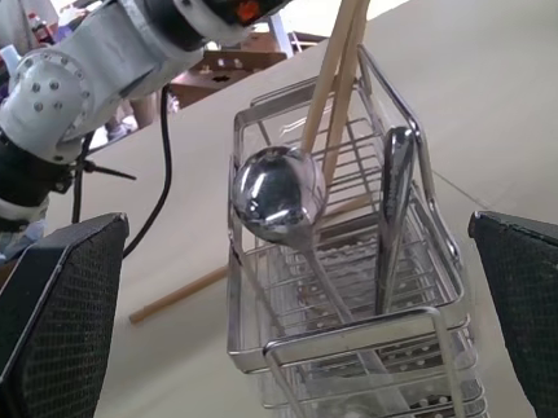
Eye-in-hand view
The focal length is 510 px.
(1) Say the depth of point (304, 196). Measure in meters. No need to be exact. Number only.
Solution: 0.23
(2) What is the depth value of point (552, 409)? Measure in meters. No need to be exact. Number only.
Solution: 0.08
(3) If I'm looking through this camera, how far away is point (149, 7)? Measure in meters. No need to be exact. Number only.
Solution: 0.26
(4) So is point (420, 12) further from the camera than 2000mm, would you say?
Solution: no
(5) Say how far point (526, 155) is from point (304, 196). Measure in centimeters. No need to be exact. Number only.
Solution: 27
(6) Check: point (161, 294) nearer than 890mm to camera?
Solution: yes
